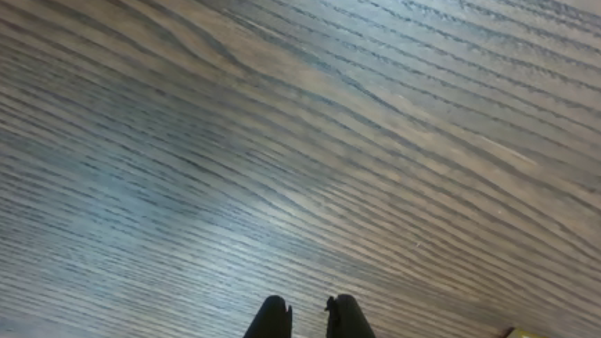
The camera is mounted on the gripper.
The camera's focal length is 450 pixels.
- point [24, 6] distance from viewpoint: 15 centimetres
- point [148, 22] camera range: 15 centimetres
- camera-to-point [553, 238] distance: 21 centimetres
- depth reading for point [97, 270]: 19 centimetres
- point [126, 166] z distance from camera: 17 centimetres
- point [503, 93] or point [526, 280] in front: point [503, 93]
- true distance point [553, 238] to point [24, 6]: 23 centimetres
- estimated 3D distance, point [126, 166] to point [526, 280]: 19 centimetres
